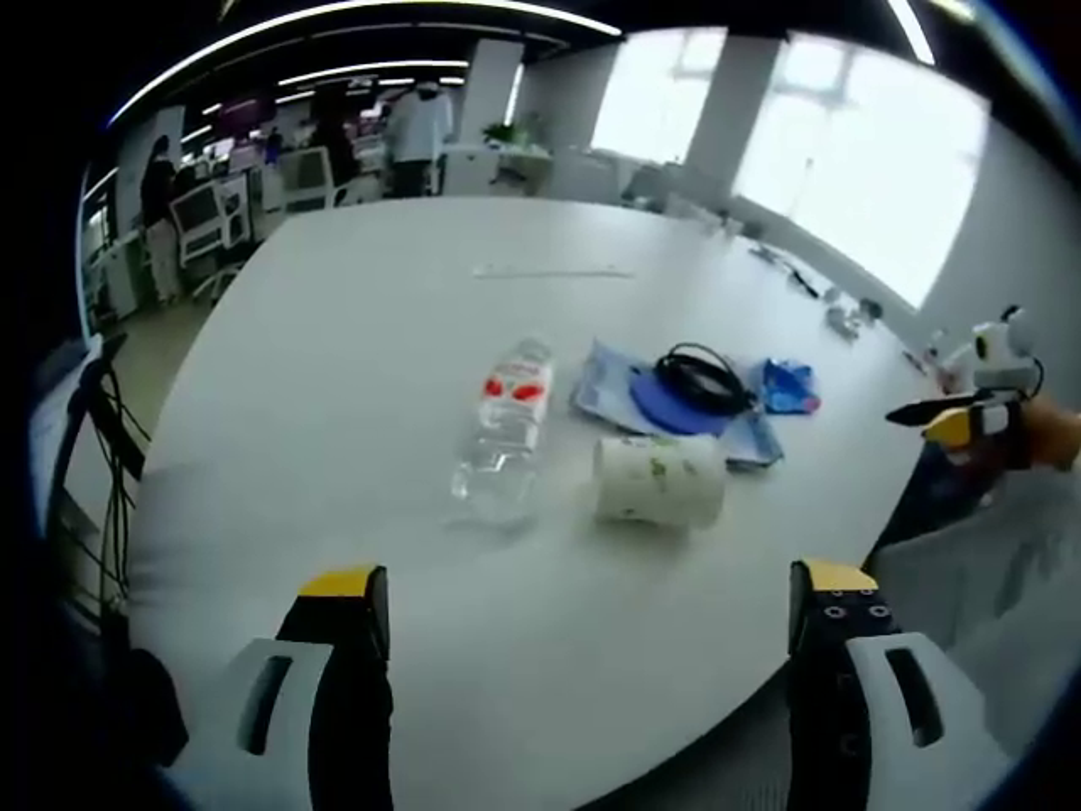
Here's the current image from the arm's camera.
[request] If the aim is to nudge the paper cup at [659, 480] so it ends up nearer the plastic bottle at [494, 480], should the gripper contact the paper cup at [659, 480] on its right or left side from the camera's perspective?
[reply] Right
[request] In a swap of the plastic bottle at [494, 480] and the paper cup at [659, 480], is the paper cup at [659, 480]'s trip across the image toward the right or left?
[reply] Left
